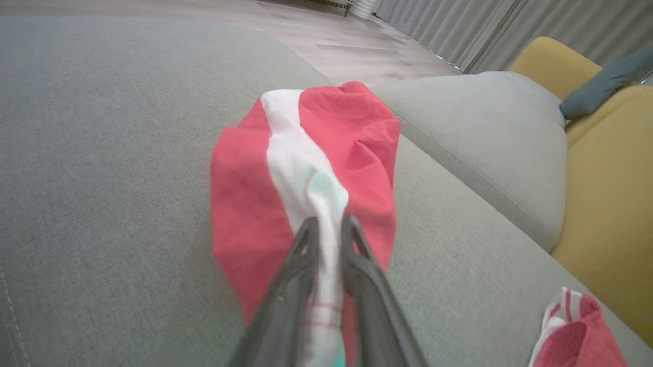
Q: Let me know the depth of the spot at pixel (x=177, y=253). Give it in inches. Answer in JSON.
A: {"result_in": 6.8}
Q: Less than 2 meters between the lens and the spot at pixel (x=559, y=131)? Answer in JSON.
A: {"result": true}
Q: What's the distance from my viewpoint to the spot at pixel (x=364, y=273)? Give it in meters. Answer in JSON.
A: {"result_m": 0.073}
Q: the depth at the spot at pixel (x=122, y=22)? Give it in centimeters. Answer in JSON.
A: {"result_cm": 36.4}
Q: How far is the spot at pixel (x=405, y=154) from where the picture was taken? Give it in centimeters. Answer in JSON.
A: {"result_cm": 35.9}
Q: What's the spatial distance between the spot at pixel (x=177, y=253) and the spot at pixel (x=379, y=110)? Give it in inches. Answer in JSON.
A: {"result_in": 8.1}
